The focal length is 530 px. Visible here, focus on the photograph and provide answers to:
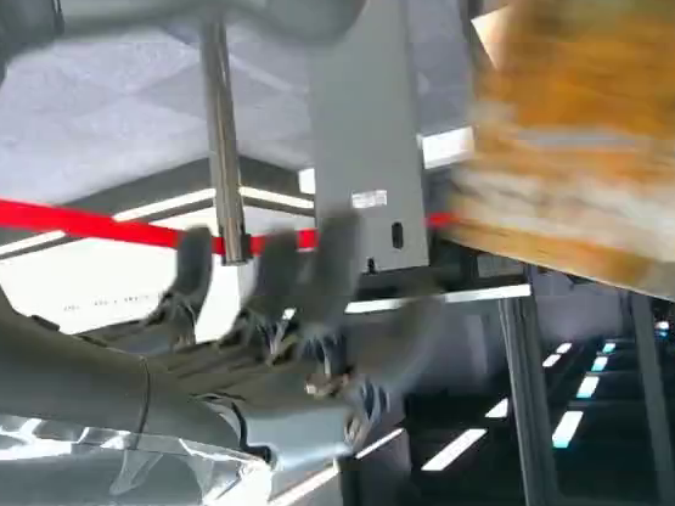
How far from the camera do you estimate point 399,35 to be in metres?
1.001

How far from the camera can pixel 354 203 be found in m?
0.970

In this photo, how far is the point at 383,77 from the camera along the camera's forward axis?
992 millimetres

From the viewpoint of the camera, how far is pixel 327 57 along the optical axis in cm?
102.4

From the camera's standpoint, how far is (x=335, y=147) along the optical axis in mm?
997

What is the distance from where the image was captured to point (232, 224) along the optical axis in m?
1.389

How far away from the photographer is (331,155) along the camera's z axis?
3.270 ft

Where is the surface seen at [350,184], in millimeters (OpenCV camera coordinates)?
(23, -126, 977)

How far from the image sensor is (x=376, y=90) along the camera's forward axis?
0.992 meters

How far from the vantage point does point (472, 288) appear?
876 mm
